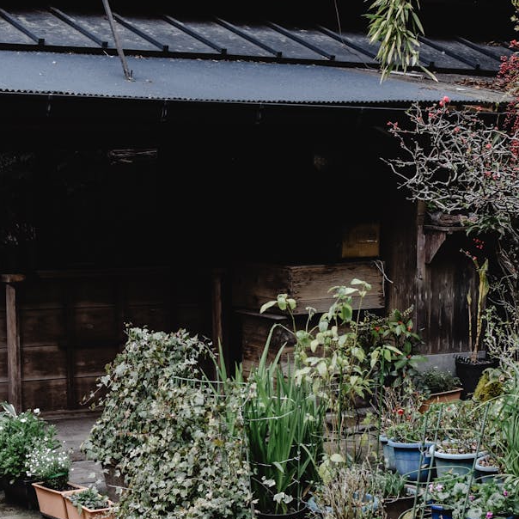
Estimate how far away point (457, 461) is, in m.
5.430
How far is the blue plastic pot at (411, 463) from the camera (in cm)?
625.8
